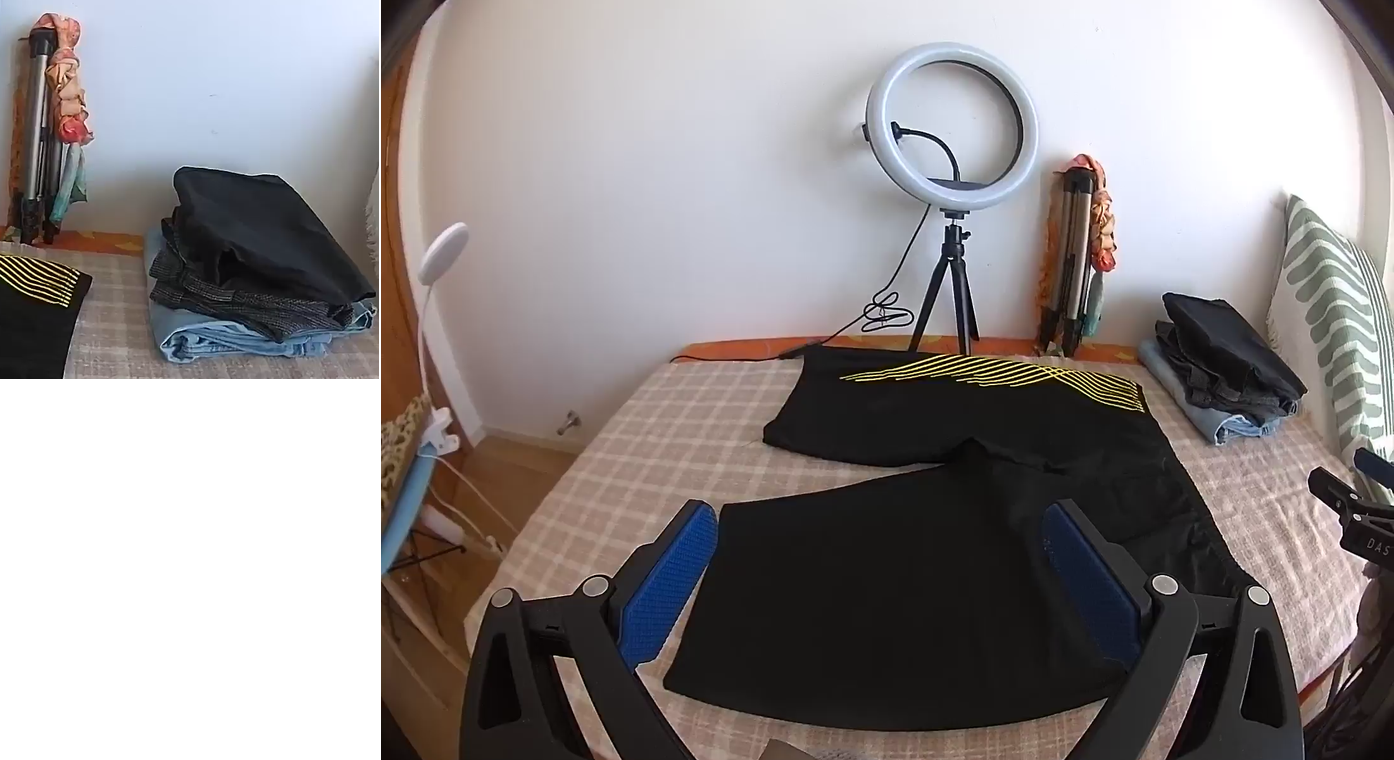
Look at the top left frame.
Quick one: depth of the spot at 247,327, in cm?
36.9
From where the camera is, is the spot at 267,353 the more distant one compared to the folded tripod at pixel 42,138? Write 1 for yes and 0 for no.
0
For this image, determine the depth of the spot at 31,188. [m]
0.484
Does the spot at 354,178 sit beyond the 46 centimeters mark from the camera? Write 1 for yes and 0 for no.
1
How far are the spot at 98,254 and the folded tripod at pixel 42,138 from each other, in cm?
17.4
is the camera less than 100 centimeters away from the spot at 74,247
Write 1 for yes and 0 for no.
1
